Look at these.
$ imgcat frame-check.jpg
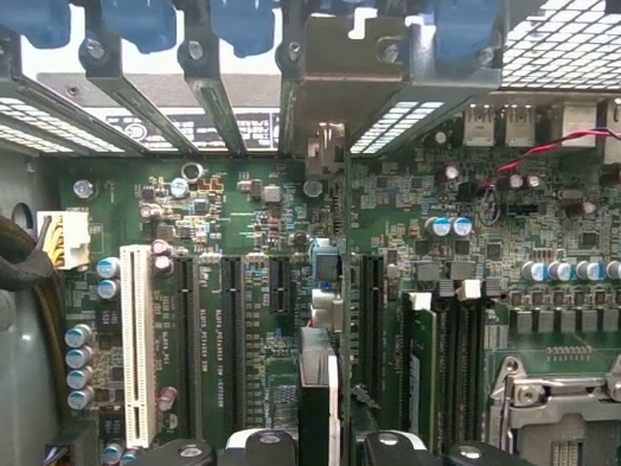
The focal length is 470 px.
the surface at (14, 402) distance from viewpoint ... 17 centimeters
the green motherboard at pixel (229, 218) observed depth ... 21 centimeters
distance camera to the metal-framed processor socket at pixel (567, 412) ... 21 centimeters
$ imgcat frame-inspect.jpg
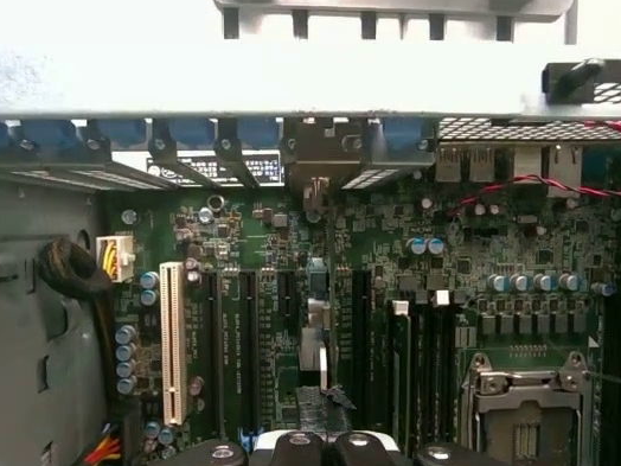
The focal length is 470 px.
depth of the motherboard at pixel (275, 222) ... 25 centimeters
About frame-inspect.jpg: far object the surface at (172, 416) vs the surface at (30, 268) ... the surface at (172, 416)
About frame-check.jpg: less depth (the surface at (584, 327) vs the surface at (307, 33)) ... the surface at (307, 33)
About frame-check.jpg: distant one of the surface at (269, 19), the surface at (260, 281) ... the surface at (260, 281)
